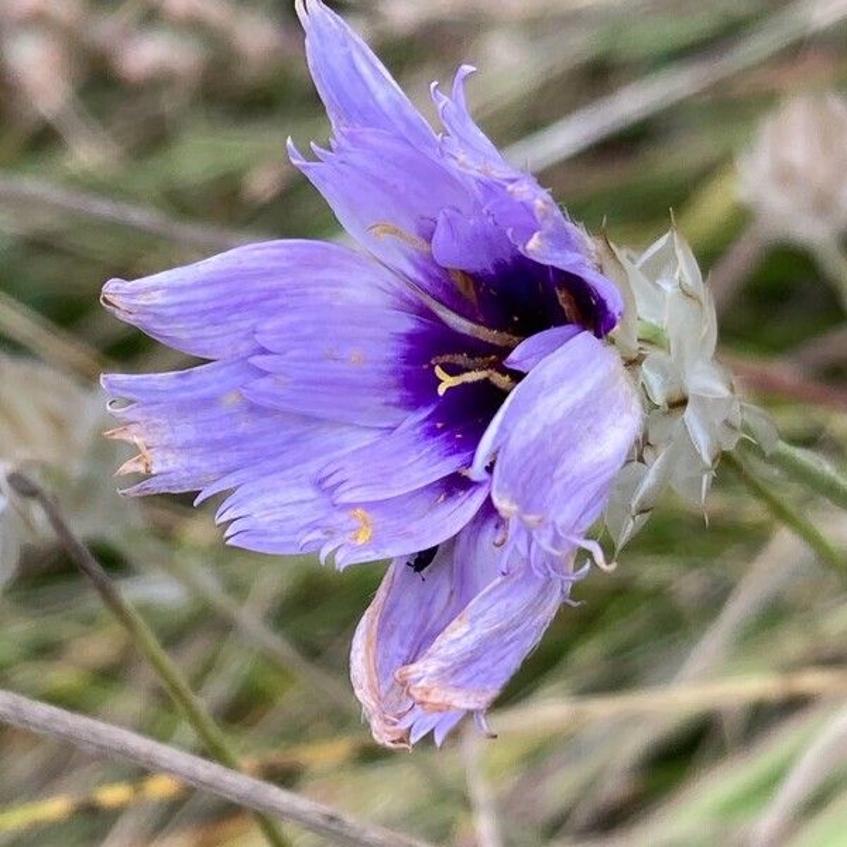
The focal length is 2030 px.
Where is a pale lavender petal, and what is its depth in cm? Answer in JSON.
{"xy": [244, 294], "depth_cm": 10.8}
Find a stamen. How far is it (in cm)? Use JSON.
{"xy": [462, 321], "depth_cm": 11.3}
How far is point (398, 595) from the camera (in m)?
0.109
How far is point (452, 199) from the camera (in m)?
0.107
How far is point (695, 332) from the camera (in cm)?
10.9
